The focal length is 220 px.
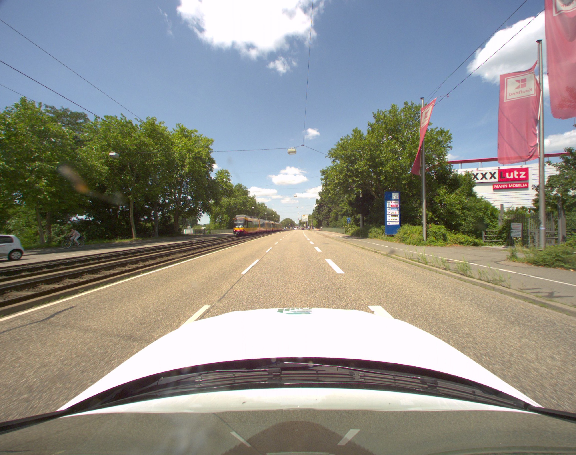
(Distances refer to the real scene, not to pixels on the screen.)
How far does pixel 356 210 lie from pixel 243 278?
26.1m

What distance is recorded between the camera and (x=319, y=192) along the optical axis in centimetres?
7890

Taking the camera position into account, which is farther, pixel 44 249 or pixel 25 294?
pixel 44 249

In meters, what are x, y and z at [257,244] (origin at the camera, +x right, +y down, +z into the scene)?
(-2.91, 1.55, 18.03)

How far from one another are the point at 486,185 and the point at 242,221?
8913 centimetres

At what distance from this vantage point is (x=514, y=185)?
75676 mm

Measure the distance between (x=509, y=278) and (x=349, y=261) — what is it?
15.9 ft

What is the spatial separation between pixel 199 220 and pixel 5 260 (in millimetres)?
37591

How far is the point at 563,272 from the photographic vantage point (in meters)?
5.87

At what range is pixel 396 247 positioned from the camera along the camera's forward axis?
13746 millimetres

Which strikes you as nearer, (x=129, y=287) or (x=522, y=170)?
(x=129, y=287)

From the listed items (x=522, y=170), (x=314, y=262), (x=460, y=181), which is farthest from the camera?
(x=522, y=170)

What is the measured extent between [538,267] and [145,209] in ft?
141

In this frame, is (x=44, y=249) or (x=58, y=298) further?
(x=44, y=249)

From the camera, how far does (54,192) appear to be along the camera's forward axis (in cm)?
1774

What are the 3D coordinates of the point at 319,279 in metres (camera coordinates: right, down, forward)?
(0.78, 1.50, 6.15)

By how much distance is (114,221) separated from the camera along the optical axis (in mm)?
33317

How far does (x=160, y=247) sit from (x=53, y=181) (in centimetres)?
962

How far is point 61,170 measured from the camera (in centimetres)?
1822

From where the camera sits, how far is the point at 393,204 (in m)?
21.7

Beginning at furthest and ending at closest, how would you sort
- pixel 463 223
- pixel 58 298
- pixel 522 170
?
pixel 522 170 > pixel 463 223 > pixel 58 298

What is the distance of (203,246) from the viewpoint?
58.9 feet

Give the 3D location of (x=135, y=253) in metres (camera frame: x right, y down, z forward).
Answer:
(-10.36, 1.77, 14.27)
